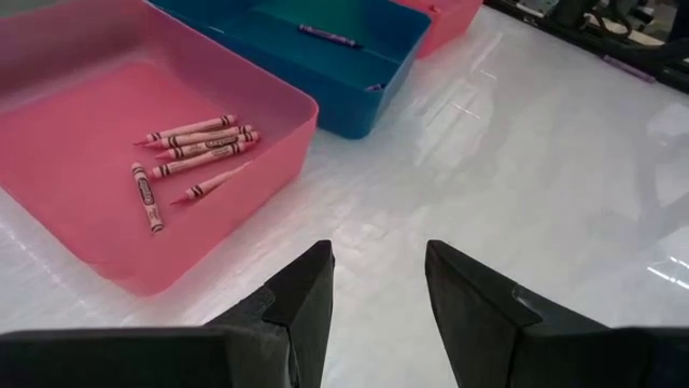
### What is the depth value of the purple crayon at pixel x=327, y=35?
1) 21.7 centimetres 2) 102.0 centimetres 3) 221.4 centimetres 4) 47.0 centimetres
4

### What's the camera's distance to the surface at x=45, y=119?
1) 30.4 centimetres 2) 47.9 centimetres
1

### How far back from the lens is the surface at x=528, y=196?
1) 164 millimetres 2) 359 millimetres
2

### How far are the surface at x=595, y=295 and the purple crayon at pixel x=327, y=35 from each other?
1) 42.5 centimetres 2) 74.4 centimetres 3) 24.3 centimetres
1

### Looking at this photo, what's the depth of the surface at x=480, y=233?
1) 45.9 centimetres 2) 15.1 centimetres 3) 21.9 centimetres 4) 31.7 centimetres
4

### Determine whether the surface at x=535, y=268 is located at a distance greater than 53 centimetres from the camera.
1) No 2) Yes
1

